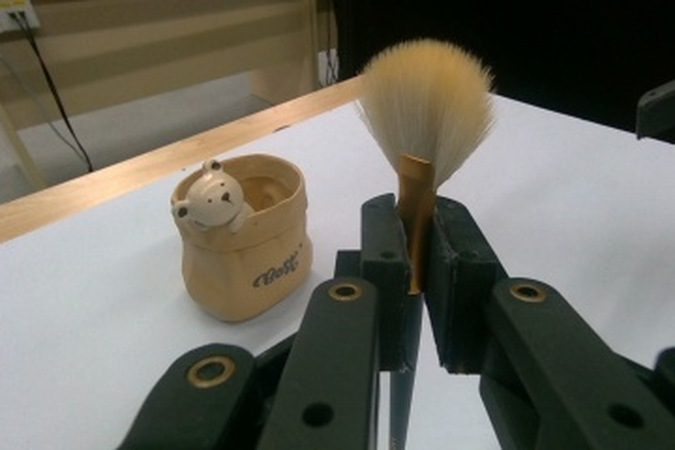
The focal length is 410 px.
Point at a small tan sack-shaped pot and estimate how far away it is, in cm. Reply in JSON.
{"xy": [240, 220], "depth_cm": 21.3}
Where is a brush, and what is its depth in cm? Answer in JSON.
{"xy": [426, 109], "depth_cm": 9.2}
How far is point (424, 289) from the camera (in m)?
0.101
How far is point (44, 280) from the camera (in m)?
0.282
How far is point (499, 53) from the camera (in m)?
1.080
